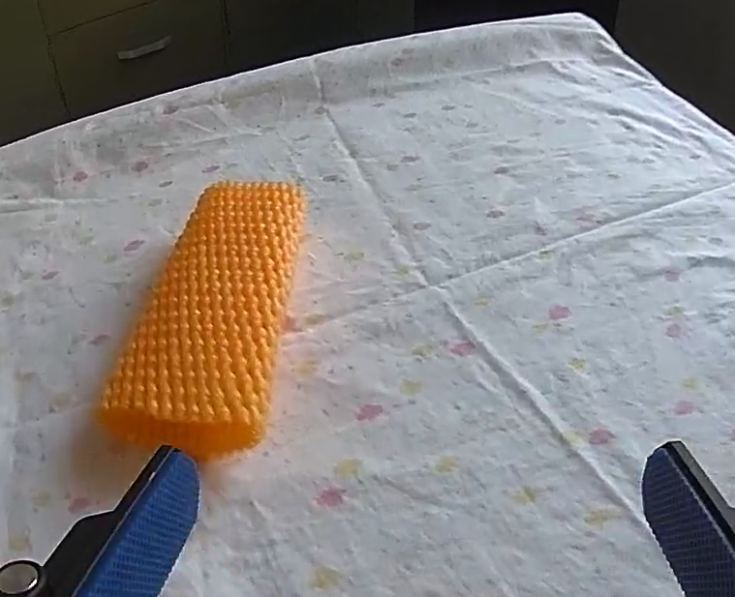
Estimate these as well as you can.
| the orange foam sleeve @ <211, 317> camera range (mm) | 223 |
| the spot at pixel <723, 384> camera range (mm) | 222 |
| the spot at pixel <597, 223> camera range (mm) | 300 |
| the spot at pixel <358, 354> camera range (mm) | 245 |
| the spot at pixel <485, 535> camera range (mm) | 186 |
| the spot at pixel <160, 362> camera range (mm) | 211 |
